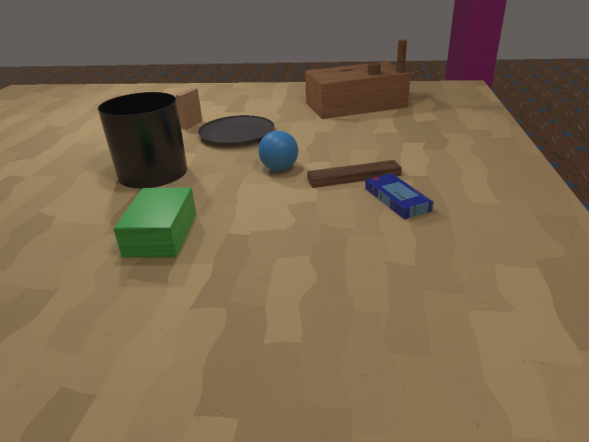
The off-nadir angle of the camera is 58 deg.
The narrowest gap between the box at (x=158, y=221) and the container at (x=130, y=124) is 0.075 meters.
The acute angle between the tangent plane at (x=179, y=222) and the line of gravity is 1 deg.
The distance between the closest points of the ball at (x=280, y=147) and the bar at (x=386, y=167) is 0.027 meters.
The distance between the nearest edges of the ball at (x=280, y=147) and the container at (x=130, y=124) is 0.107 meters.
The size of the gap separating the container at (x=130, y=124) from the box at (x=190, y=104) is 0.126 meters.
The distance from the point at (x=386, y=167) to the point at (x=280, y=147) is 0.148 meters.
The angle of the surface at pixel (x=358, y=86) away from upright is 0 deg.
